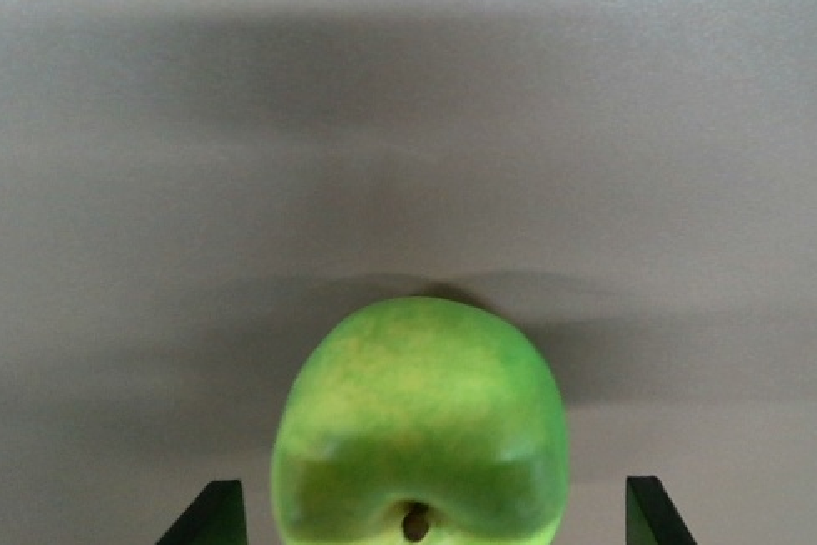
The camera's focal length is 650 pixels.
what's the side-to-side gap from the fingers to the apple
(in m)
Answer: 0.003 left
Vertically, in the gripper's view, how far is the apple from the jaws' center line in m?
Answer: 0.014 up
